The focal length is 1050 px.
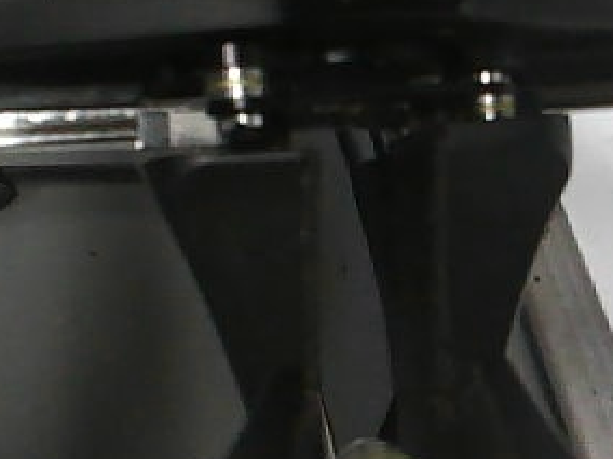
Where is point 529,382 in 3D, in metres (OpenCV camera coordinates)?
(0.063, 0.043, 0.299)

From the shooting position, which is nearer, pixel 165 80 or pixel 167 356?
pixel 165 80

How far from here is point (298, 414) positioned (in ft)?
0.33

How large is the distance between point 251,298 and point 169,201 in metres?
0.02

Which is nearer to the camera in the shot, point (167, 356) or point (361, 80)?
point (361, 80)

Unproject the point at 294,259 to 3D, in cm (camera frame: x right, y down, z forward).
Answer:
(-0.2, 0.4, 14.5)

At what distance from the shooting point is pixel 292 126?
14.5 centimetres

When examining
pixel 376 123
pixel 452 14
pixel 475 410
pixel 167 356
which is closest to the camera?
pixel 475 410

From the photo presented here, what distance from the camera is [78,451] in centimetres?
117.6

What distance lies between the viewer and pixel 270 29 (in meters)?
0.14

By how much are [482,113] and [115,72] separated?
0.05 metres

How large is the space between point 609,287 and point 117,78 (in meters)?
0.18

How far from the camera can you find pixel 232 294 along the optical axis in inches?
5.68

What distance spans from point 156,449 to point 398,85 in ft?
3.53

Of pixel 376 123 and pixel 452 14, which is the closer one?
pixel 452 14

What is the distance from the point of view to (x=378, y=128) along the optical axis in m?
0.16

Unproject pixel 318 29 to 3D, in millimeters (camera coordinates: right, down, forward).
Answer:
(2, -26, 136)

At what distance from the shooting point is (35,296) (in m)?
1.27

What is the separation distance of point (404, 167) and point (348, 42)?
0.03 metres

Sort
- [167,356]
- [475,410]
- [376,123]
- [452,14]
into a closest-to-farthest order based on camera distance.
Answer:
[475,410], [452,14], [376,123], [167,356]

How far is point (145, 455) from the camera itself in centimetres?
117.7

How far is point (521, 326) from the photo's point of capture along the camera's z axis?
0.30 meters
